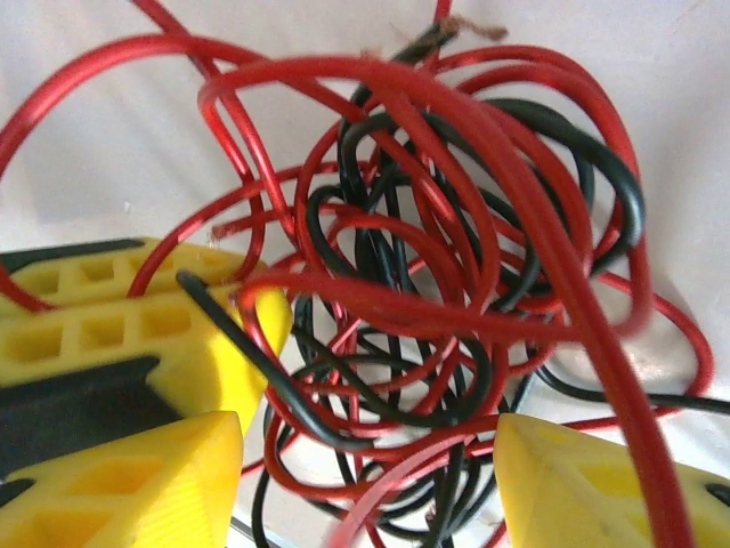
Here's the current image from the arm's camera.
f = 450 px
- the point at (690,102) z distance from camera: 0.095 m
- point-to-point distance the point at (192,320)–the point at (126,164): 0.157 m
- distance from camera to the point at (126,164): 0.215 m
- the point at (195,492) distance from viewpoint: 0.072 m
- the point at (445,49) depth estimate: 0.119 m
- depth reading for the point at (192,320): 0.095 m
